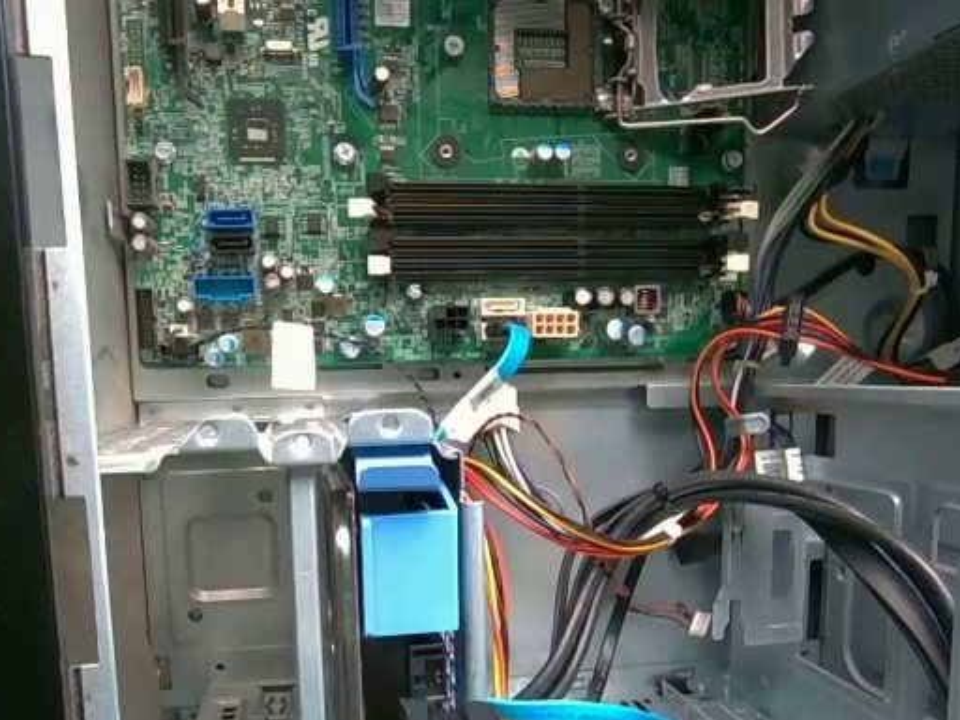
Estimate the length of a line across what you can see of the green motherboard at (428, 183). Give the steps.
Actual size ≈ 24.5 cm
Endpoints: (126, 183), (737, 183)
Size in the image = 737 − 126 = 611 px
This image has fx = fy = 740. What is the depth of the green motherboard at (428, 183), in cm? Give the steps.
Distance from the camera = focal length × actual size ÷ size in the image = 740 × 24.5 ÷ 611 = 29.7 cm
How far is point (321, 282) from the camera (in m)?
0.283
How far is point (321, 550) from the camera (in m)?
0.162
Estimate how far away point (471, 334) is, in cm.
29.9
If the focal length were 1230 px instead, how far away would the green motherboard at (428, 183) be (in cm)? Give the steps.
Distance from the camera = focal length × actual size ÷ size in the image = 1230 × 24.5 ÷ 611 = 49.3 cm
